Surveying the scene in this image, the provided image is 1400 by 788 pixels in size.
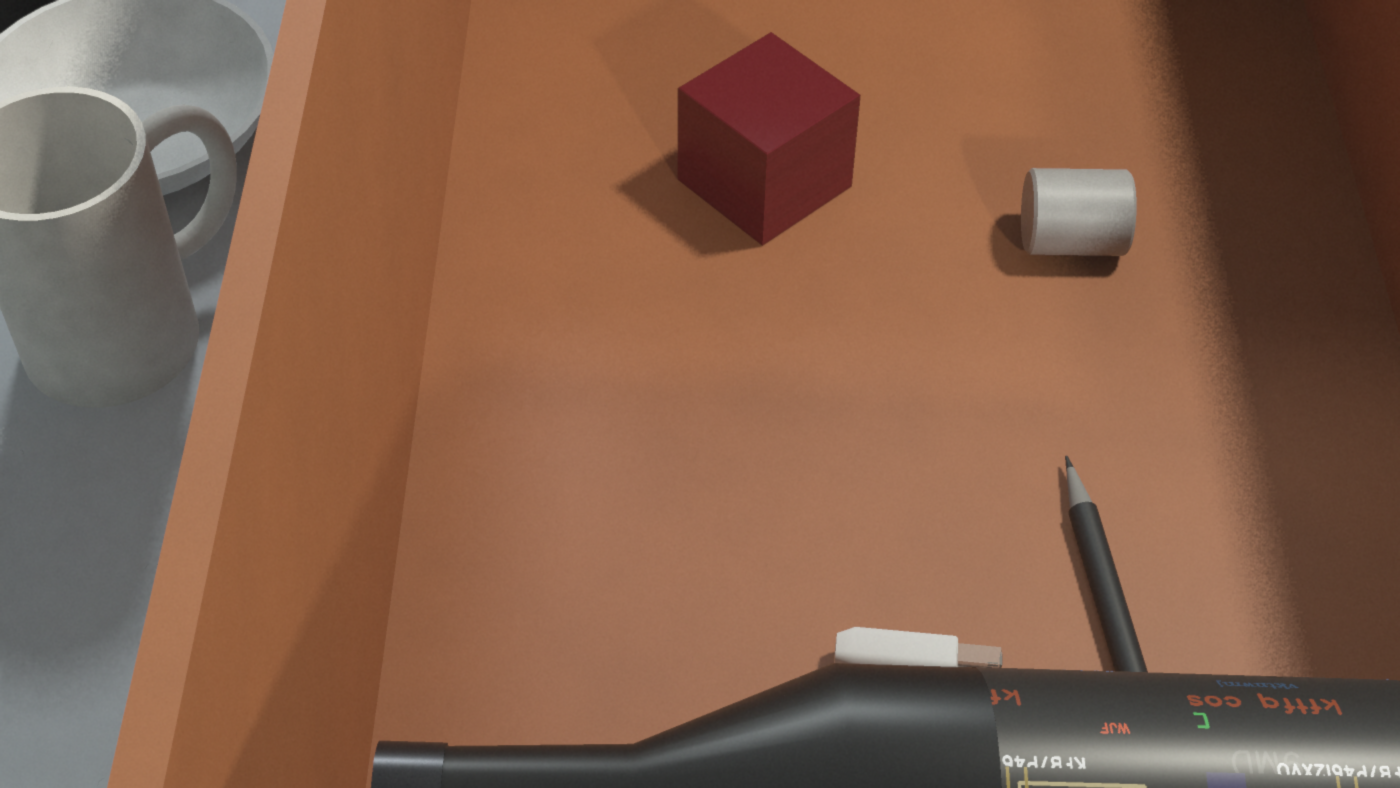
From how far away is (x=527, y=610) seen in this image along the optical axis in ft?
2.221

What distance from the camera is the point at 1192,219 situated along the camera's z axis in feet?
2.627

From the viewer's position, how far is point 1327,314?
76.8cm

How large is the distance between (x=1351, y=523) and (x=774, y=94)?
27.1cm

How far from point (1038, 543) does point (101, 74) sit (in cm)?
44.9

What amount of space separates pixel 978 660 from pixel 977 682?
6.51 inches

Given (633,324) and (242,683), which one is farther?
(633,324)

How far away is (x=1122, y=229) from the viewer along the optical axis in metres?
0.764

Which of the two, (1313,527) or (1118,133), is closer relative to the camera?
(1313,527)

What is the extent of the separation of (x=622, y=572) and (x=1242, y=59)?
383 mm

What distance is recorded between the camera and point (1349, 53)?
826mm

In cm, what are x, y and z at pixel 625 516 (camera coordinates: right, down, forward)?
(-2.7, 4.4, 70.3)

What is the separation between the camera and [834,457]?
0.721 meters

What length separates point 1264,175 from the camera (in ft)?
2.683

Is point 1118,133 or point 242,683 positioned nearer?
point 242,683

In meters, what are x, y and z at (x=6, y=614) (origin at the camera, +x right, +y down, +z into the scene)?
(-0.240, 0.076, 0.677)

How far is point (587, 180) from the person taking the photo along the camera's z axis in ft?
2.664
